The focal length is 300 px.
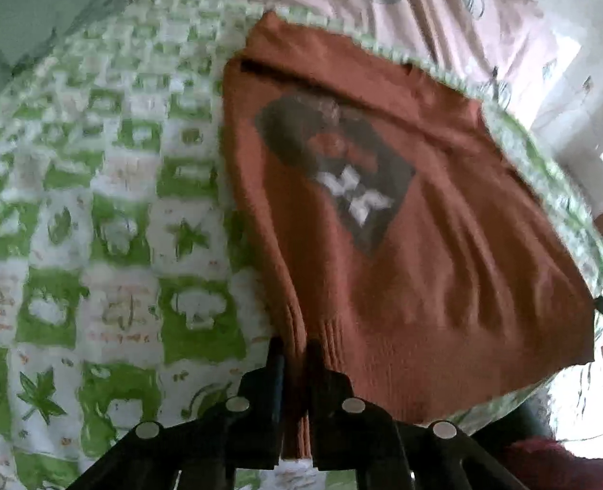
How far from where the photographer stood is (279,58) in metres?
0.293

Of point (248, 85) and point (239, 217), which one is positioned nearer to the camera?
point (239, 217)

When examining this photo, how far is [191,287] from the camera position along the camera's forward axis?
13.7 cm

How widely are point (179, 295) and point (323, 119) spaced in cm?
21.6

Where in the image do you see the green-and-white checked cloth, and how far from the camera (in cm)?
(62, 237), 12.4 cm

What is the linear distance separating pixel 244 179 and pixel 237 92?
12.9cm

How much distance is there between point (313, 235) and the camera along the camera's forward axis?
17.3 centimetres

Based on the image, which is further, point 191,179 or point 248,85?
point 248,85

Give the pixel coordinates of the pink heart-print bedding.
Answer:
(420,2)

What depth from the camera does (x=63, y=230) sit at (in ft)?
0.415

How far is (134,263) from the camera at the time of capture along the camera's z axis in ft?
0.436

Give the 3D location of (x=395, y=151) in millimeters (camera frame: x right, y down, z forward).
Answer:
(99, -100, 292)

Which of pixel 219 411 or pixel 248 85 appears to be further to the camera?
pixel 248 85

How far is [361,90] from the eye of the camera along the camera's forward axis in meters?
0.340

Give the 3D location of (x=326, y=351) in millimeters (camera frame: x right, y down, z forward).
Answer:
(12, 50, 133)

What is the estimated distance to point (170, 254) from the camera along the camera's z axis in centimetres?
14.3

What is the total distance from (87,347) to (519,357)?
0.300 m

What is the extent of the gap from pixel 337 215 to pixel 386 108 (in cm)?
22.6

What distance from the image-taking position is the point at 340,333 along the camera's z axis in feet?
0.467
